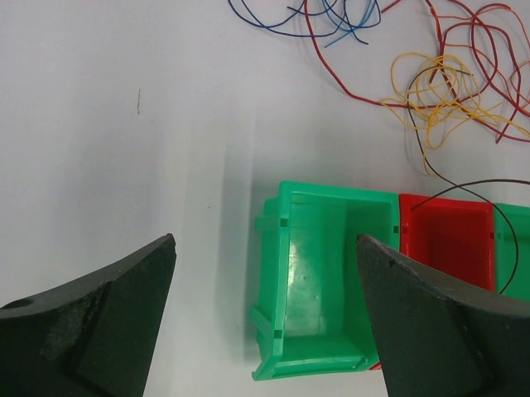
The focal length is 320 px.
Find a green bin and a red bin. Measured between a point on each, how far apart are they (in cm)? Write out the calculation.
Green bin: pixel (310, 314), depth ≈ 34.7 cm
Red bin: pixel (448, 235), depth ≈ 37.7 cm
Difference in the image plane ≈ 18.5 cm
Depth difference = 37.7 - 34.7 = 3.0 cm
Straight-line distance = sqrt(difference in the image plane^2 + depth difference^2) = sqrt(18.5^2 + 3.0^2) = 18.7 cm
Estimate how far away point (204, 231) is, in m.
0.322
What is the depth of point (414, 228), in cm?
39.6
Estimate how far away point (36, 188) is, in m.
0.280
